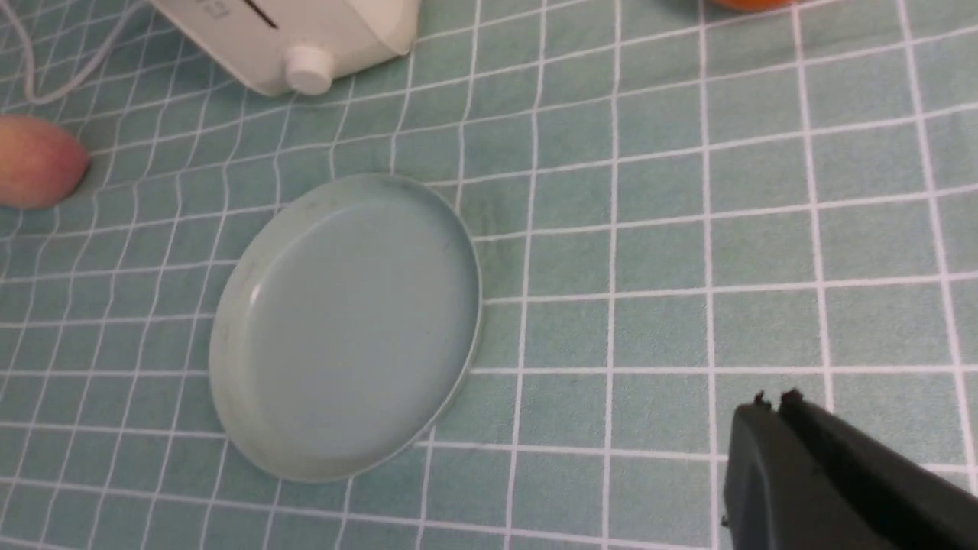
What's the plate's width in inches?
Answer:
Roughly 7.4 inches.
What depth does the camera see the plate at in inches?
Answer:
Roughly 16.5 inches.
